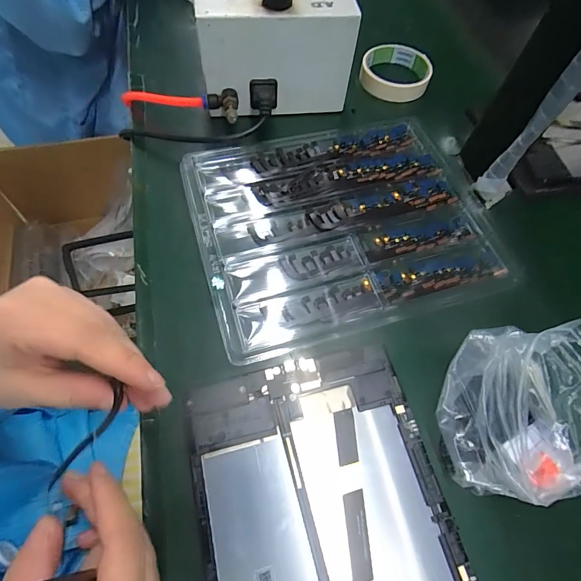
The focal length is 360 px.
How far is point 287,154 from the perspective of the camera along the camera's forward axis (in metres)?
0.39

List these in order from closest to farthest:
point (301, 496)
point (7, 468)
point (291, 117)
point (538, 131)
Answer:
1. point (301, 496)
2. point (7, 468)
3. point (538, 131)
4. point (291, 117)

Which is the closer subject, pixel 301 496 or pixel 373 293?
pixel 301 496

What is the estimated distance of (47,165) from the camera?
0.63 m

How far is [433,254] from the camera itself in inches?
13.44

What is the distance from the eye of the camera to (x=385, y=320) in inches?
12.10

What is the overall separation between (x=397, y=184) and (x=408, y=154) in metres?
0.05

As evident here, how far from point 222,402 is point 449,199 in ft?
0.96

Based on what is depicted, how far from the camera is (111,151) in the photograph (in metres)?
0.64

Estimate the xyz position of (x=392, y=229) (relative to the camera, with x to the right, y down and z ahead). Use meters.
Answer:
(0.099, -0.059, 0.350)

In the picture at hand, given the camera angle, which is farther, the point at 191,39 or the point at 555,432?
the point at 191,39

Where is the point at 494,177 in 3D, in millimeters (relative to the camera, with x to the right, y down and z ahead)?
(200, -111, 354)

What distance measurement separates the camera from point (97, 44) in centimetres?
62.2

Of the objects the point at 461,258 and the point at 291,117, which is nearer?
the point at 461,258

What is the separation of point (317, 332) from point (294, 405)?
7.0 cm

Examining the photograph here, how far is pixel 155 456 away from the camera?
25.6 centimetres

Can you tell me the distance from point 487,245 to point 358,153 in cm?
16.2

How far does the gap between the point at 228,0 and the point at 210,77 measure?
0.07 metres

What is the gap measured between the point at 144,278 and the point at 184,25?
0.43m

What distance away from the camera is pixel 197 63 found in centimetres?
55.4

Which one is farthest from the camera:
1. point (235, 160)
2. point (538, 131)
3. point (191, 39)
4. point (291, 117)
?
point (191, 39)

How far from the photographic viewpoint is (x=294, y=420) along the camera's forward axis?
24.5 cm

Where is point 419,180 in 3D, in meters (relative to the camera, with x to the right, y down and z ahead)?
(0.134, -0.114, 0.373)
